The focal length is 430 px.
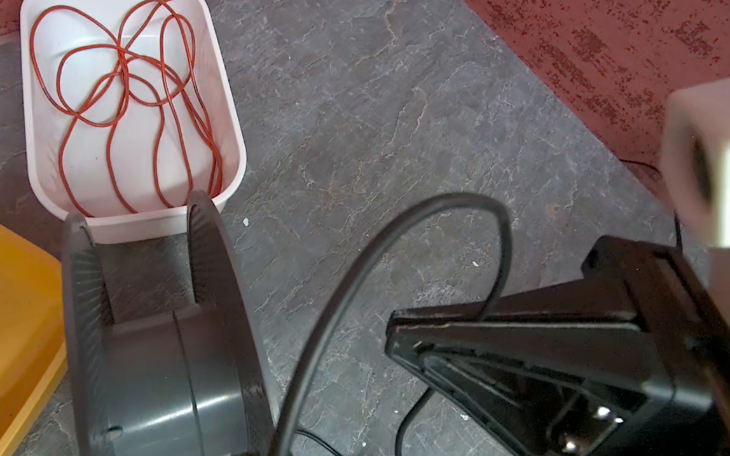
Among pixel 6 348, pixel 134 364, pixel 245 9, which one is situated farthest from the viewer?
pixel 245 9

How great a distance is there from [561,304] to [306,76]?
0.391 m

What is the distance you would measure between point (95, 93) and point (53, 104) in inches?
2.27

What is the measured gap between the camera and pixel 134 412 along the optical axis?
17.1 cm

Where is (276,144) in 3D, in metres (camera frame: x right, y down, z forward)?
(-0.094, -0.081, 0.436)

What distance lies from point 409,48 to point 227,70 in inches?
9.43

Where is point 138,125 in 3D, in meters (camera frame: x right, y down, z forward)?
(-0.218, -0.093, 0.378)

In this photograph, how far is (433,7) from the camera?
624 mm

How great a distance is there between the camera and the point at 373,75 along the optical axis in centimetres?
52.9

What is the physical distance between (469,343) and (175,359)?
0.126 m

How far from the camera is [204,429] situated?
0.187 meters

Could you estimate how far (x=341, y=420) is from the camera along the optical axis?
0.352 meters

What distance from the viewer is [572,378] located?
15.7 centimetres

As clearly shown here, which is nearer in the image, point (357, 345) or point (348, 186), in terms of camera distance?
point (357, 345)

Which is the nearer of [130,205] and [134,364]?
[134,364]

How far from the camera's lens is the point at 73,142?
1.123 feet

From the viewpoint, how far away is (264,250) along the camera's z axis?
15.09 inches
